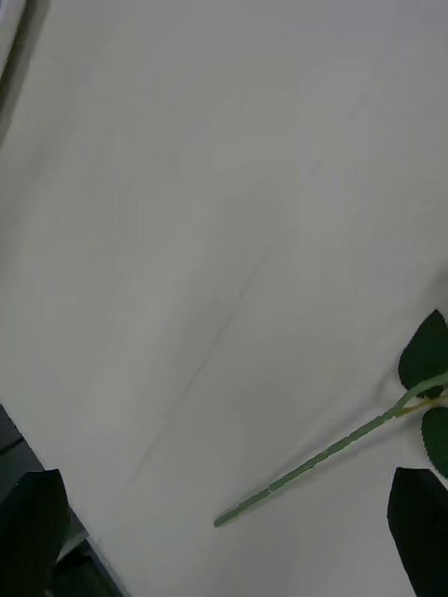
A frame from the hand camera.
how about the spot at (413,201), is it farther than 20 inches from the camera No.
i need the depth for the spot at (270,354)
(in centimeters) Its depth is about 30.5 centimeters.
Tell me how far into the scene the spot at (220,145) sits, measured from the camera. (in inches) That's 13.2 inches.
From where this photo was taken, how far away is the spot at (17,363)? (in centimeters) 49.4 centimeters.
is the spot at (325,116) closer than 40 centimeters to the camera Yes.
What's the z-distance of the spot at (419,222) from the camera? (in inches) The depth is 9.9 inches.
